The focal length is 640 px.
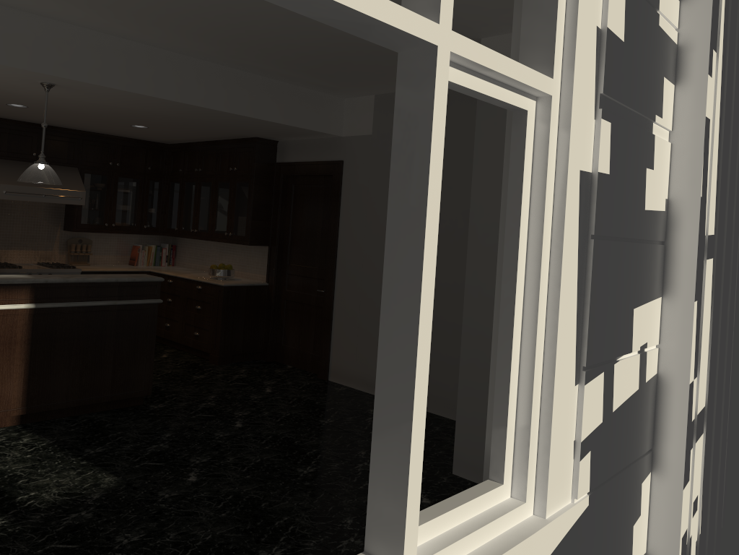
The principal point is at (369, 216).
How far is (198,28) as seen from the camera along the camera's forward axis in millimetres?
4633

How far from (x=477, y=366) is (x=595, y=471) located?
159 centimetres

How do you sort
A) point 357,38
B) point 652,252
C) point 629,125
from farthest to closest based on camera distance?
1. point 357,38
2. point 652,252
3. point 629,125

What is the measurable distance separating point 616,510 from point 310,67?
409 cm

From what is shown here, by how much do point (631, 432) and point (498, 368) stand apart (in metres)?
1.06

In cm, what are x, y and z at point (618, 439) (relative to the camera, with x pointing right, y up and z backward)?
(114, -101, -290)

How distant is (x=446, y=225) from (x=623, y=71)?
3.15 meters

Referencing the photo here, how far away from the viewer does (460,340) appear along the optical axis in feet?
18.5

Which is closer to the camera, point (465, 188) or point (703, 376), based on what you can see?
point (703, 376)

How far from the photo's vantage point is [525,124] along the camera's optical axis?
2420 millimetres

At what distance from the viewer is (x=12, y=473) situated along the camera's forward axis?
153 inches

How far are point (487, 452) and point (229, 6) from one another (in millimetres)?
3090

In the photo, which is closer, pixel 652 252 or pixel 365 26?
pixel 365 26

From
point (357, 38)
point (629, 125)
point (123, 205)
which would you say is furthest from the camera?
point (123, 205)

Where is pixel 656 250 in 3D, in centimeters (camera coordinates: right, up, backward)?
(144, -17, -321)

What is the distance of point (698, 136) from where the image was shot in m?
3.25

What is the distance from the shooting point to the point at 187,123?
21.9 ft

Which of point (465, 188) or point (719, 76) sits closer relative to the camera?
point (719, 76)

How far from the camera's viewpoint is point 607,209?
106 inches

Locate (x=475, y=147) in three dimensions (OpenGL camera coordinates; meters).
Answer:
(0.73, 0.48, -4.39)

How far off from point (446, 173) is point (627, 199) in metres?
3.03

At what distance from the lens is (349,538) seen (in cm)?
336

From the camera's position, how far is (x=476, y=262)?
4330 millimetres
